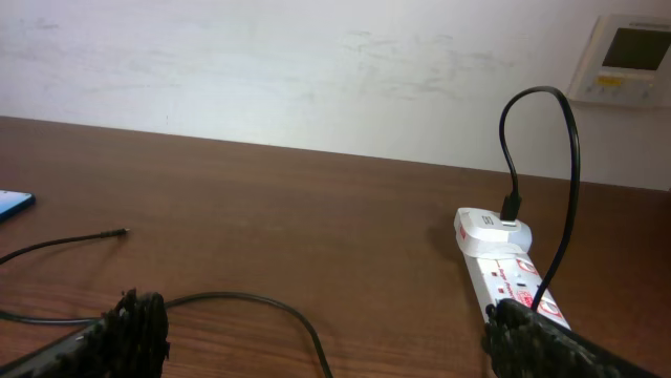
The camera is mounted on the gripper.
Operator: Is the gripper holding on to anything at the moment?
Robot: No, the gripper's black fingers are apart and don't appear to be holding anything.
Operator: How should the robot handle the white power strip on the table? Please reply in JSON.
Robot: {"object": "white power strip", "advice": ["grip it by its plastic body", "avoid pulling on the cable", "keep it away from liquids"]}
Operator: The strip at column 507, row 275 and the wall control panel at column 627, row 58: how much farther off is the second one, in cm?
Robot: 14.5 cm
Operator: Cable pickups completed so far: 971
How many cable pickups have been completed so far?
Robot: So far, 971 cable pickups have been completed.
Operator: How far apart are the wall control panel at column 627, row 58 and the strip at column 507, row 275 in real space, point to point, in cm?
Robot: 39.3 cm
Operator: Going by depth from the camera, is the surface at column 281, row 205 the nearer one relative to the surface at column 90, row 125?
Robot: yes
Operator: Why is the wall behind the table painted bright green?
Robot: It isn't green; it's whitish.
